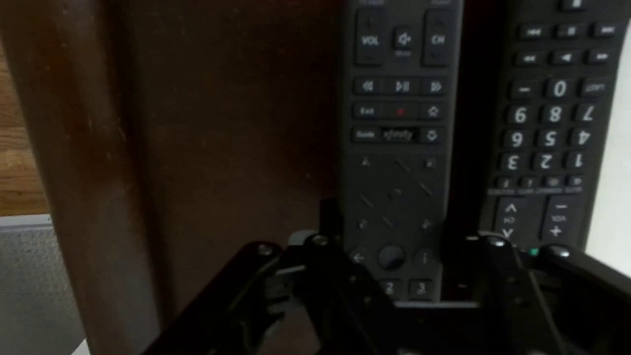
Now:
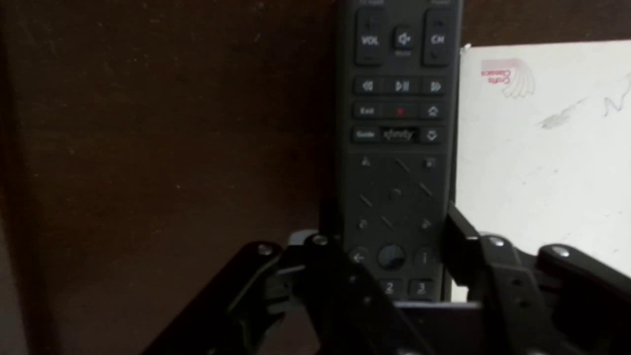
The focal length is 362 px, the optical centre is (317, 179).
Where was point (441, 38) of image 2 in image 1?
moved
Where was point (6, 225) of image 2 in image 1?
[141, 219]
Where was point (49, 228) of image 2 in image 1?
[176, 220]
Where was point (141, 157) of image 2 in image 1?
[271, 147]
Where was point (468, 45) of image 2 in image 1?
out of view
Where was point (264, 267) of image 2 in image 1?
on the gripper
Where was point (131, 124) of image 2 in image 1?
[263, 113]
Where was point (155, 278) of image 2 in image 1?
hidden
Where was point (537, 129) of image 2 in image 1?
out of view
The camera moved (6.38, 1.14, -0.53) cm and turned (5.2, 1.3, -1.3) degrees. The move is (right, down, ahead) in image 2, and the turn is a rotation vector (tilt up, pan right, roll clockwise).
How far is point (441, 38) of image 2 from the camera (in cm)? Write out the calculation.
In image 1: it moved, so can't triangulate
Depth: about 13.1 cm
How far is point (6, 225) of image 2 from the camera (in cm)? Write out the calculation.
In image 1: (141, 219)
Lens distortion: small
Without the rotation = (141, 219) rotated by (-5.2, -1.3, 1.3) degrees = (127, 249)
Disparity in x = 127 - 6 = 121 px
Pixels from centre = 127 - 317 = -190 px
Depth = (focal length * move right - pixels from centre * move ahead) / disparity = (362 * 6.38 - (-190) * (-0.53)) / 121 = (2309.56 - 100.7) / 121 = 2208.86 / 121 = 18.3 cm
